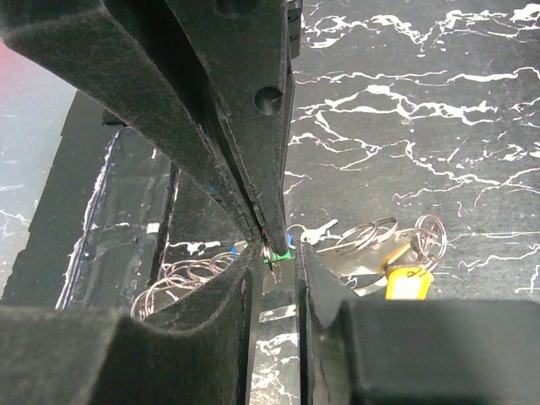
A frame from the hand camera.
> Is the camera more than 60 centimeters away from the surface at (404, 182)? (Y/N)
N
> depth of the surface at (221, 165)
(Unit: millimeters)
I'd say 118 millimeters.
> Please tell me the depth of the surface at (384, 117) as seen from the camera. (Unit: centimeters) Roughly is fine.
It's about 33 centimeters away.
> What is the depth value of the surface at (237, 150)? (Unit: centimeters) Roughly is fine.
The camera is 11 centimeters from the surface at (237, 150).
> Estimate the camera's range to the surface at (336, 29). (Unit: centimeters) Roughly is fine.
Depth: 40 centimeters.
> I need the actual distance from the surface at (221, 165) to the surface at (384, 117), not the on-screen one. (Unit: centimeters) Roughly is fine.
Somewhere around 25 centimeters.
